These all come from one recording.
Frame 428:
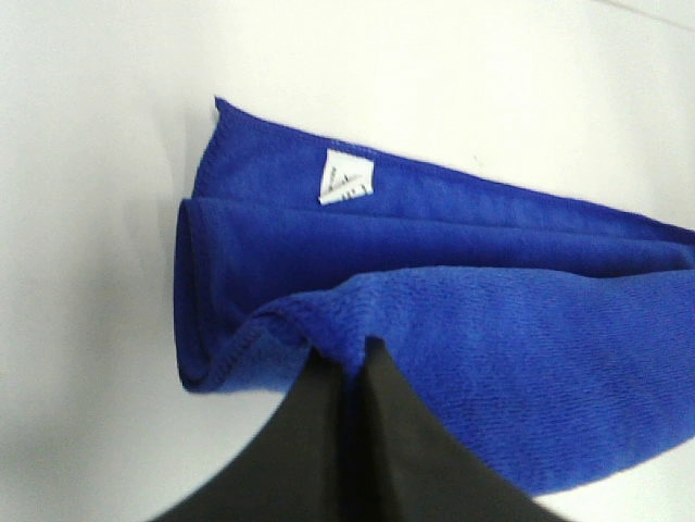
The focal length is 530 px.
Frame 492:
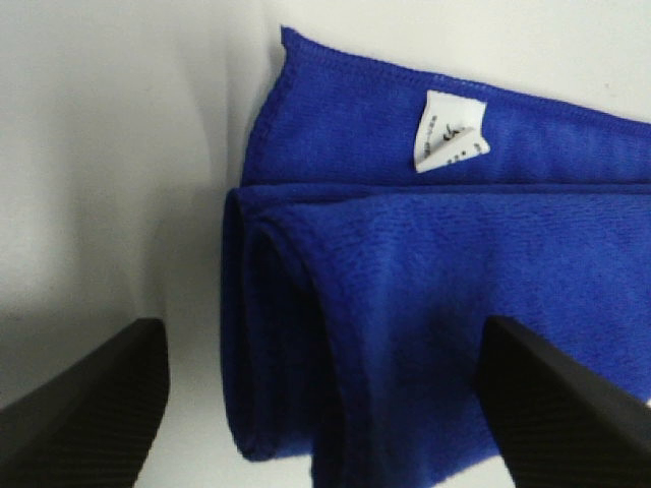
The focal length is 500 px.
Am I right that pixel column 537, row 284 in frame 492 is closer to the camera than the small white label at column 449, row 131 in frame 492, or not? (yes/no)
yes
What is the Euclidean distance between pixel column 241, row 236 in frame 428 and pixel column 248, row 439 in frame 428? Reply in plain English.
Around 8.1 centimetres, point to point.
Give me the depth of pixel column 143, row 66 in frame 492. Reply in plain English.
It's roughly 13.3 centimetres from the lens.
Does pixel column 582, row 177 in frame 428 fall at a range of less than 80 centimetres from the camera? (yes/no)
yes
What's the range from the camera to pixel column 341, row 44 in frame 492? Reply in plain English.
Somewhere near 15.5 centimetres.
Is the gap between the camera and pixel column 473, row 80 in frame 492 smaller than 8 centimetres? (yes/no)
no
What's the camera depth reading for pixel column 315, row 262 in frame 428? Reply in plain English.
Pixel column 315, row 262 in frame 428 sits about 23.2 centimetres away.
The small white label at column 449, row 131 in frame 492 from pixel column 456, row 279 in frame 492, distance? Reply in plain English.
Close to 6.5 centimetres.
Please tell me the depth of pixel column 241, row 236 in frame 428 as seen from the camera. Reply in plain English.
21.9 centimetres.
